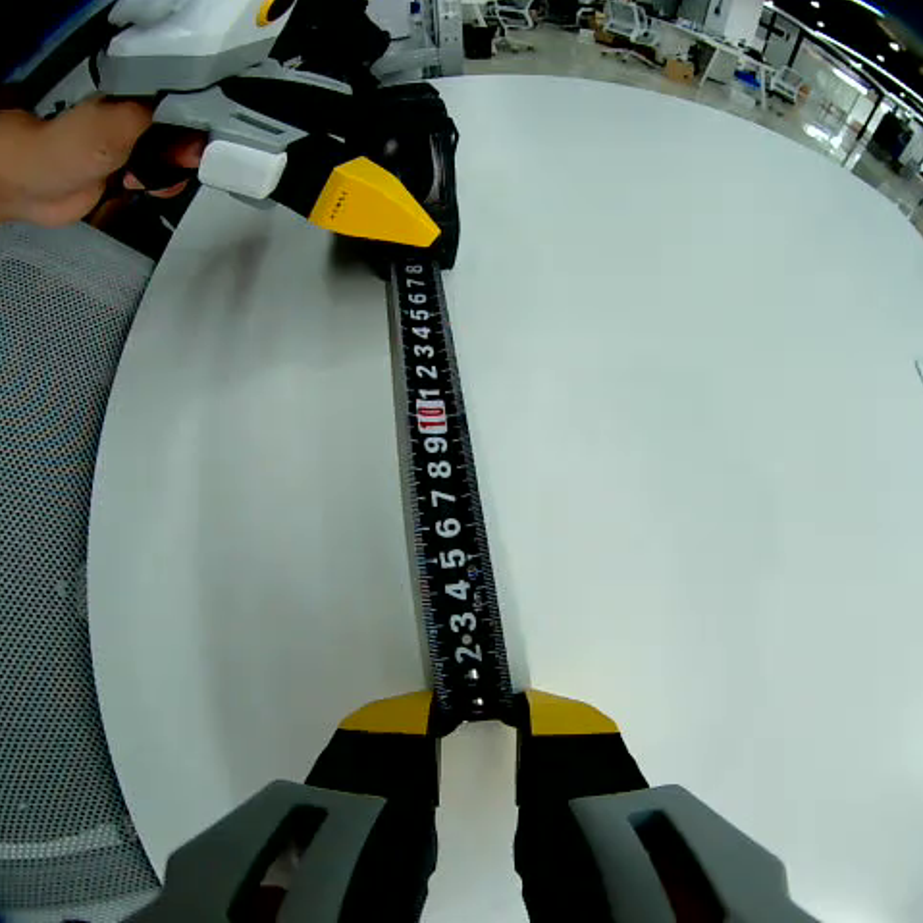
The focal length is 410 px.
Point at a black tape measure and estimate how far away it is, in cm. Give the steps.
Pixel: (457, 590)
Endpoints: (405, 495), (476, 484)
Size in pixels = √((476 - 405)² + (495 - 484)²) = 72 px
Real size ≈ 2.2 cm
Depth = focal length · real size / size in pixels = 410 · 2.2 / 72 = 12.5 cm
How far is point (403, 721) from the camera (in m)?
0.08
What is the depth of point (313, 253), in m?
0.18
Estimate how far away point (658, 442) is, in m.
0.15
